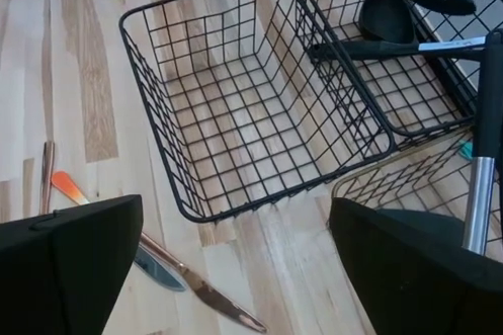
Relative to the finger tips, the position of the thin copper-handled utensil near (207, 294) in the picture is lower.
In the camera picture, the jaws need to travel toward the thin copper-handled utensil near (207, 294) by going down.
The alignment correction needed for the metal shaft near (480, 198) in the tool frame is 25.6 centimeters to the right and 9.6 centimeters down.
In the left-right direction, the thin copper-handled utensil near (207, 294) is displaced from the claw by 1.0 centimeters to the left.
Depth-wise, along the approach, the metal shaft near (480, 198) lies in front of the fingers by 18.8 centimeters.
